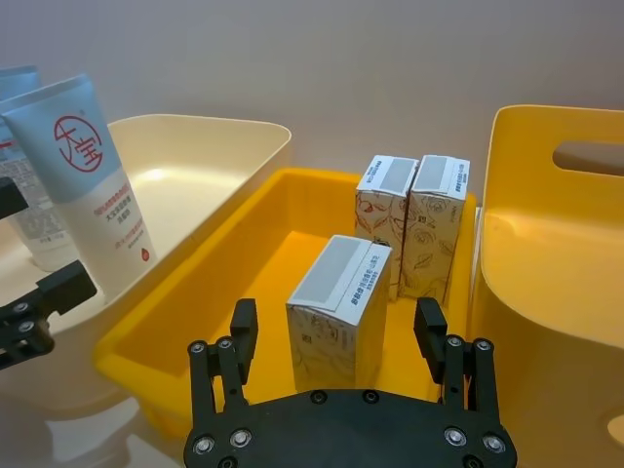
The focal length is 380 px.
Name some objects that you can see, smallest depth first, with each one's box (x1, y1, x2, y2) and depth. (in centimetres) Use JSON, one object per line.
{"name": "small cardboard box", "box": [287, 235, 391, 392], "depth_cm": 16.8}
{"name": "blue and white tube", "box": [0, 75, 156, 300], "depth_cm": 24.2}
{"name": "small cardboard box", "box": [401, 155, 470, 304], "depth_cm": 24.9}
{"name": "small cardboard box", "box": [355, 155, 419, 300], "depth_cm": 25.7}
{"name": "yellow plastic bin", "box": [470, 106, 624, 468], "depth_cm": 31.9}
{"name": "blue and white tube", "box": [0, 65, 78, 271], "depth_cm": 33.7}
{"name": "yellow plastic bin", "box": [95, 169, 476, 437], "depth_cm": 34.5}
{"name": "cream plastic bin", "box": [0, 115, 291, 417], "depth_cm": 52.9}

